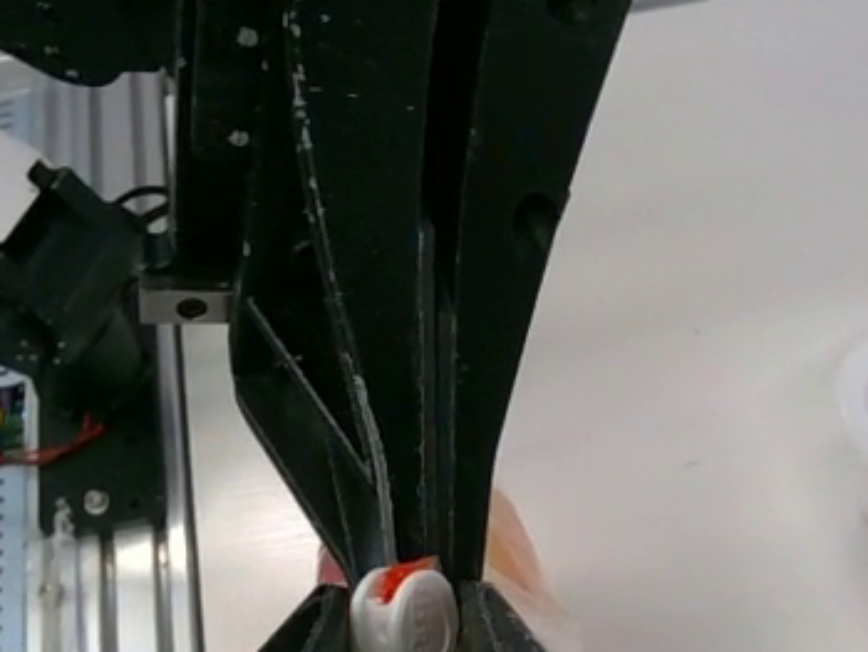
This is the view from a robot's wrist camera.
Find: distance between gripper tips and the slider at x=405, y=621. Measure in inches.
around 0.4 in
